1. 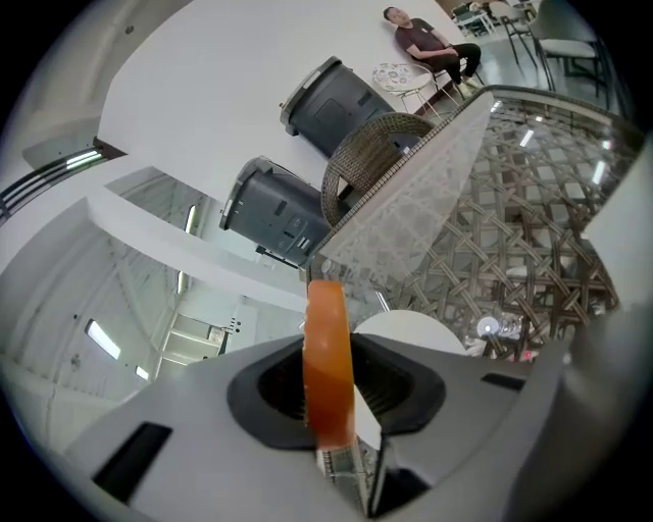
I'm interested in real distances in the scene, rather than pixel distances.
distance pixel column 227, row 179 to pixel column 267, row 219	1.04 metres
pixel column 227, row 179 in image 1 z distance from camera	1.44 metres
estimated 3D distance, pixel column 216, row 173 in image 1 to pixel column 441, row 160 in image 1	2.01 metres
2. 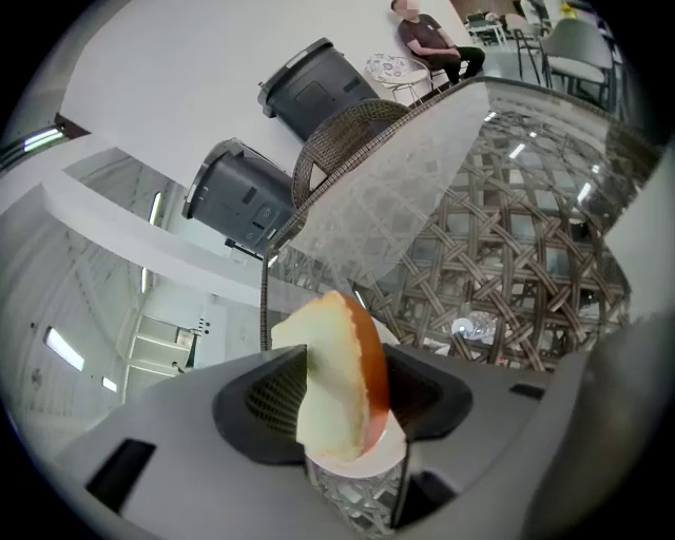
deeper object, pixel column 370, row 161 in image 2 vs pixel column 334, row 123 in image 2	pixel column 334, row 123 in image 2
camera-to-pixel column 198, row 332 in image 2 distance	2.68 metres
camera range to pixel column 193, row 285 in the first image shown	5.02 metres
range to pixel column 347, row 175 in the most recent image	0.26 metres
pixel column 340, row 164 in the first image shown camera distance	0.64 metres
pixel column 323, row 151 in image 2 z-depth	0.58 metres
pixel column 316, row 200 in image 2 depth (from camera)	0.29 metres
